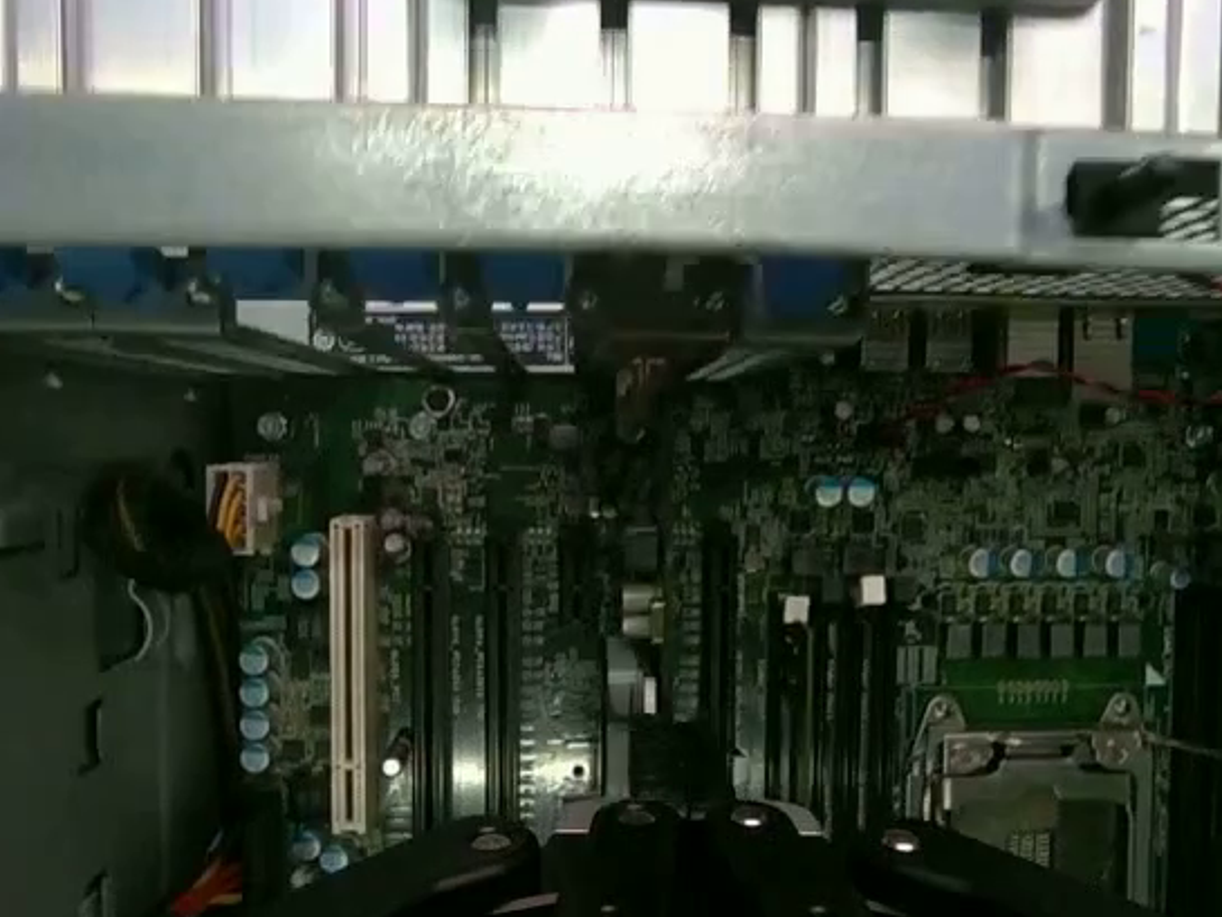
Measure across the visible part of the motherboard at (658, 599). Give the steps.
Actual size ≈ 27.4 cm
Edge pixels: (240, 594), (1180, 607)
Size in pixels = √((1180 − 240)² + (607 − 594)²) = 940 px
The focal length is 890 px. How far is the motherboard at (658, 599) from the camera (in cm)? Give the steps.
Depth = focal length × actual size / size in pixels = 890 × 27.4 / 940 = 25.9 cm
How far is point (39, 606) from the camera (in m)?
0.170
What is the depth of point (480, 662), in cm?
25.1
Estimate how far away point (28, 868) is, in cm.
16.7
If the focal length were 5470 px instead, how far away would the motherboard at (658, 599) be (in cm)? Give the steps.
Depth = focal length × actual size / size in pixels = 5470 × 27.4 / 940 = 159.4 cm
